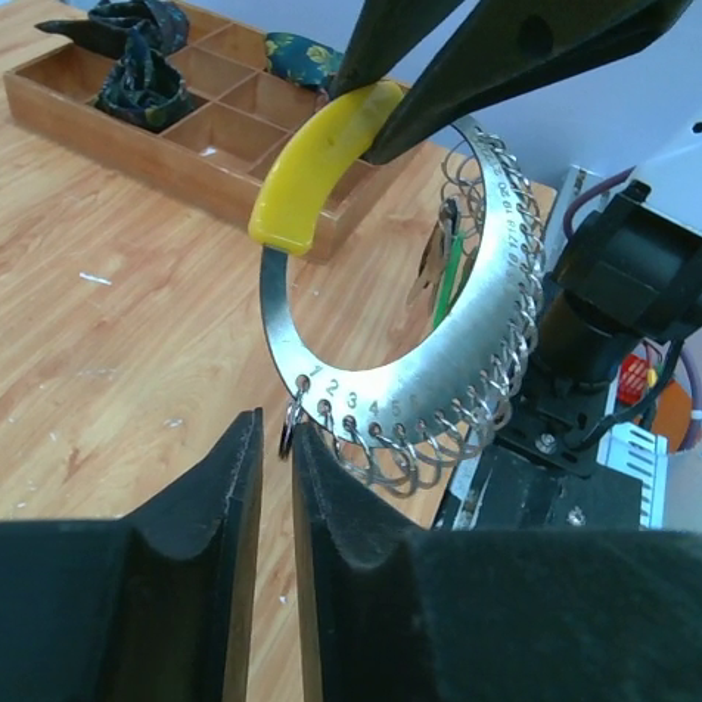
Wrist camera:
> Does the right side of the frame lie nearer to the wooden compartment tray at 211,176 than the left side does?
No
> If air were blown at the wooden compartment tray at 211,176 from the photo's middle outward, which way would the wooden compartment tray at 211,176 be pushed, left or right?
Left
